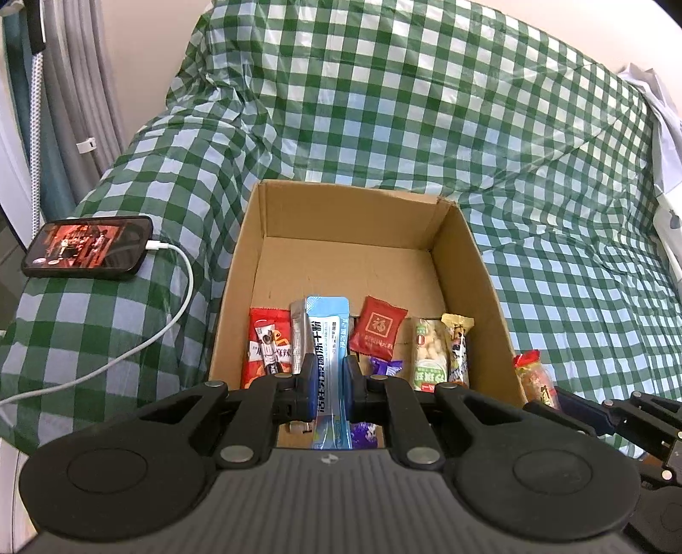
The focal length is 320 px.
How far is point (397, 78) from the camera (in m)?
0.511
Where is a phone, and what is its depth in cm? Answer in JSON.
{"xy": [88, 247], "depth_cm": 24.5}
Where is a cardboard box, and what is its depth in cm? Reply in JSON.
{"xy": [403, 249], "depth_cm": 48.5}
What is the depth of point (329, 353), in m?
0.157
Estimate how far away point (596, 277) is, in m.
0.526
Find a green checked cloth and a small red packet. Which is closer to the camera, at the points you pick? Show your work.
Green checked cloth: pixel (451, 99), depth ≈ 52.2 cm
Small red packet: pixel (375, 331), depth ≈ 37.8 cm
Compare the depths: 37.8 < 52.2
Closer to the camera: small red packet
